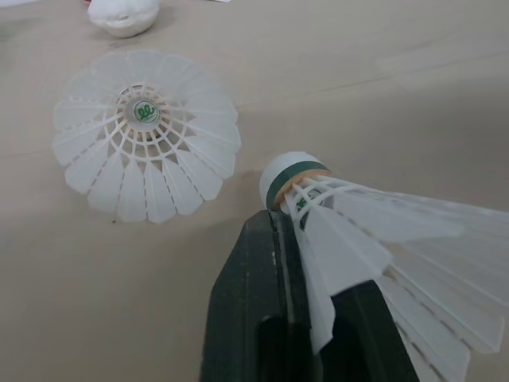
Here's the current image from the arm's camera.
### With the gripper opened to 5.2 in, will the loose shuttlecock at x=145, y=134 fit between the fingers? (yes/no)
Yes.

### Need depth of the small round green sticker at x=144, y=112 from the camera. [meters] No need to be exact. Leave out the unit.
0.14

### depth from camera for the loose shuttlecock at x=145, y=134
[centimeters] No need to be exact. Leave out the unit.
14

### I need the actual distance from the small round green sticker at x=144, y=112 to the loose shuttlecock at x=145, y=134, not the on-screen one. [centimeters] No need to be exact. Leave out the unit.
1

